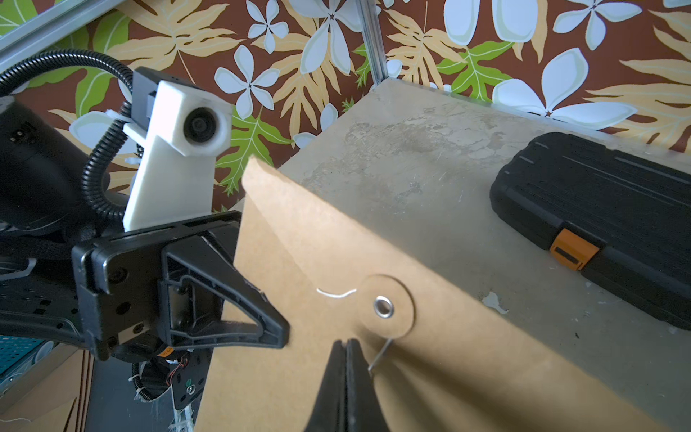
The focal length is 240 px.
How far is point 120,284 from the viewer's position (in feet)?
0.41

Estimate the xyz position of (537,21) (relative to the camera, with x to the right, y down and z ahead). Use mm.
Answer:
(327, -307, 409)

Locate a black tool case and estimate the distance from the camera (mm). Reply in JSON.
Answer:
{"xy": [598, 209], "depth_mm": 289}

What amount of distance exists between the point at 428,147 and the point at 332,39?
399 mm

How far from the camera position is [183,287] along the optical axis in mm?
142

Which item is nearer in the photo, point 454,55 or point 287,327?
point 287,327

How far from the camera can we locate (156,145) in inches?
5.24

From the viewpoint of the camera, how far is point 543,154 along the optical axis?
350 mm

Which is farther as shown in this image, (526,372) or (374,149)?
(374,149)

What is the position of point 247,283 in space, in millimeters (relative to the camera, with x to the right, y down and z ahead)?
(-55, 36, 138)

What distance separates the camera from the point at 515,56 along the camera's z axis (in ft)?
1.54

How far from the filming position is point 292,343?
132 mm

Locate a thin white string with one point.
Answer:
(379, 355)

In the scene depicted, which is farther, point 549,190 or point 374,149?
point 374,149

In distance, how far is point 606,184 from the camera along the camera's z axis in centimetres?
30.0

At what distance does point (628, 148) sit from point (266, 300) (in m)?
0.58

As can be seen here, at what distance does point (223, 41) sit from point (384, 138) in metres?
0.41

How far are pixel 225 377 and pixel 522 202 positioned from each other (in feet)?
1.25

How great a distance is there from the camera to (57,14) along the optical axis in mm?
363
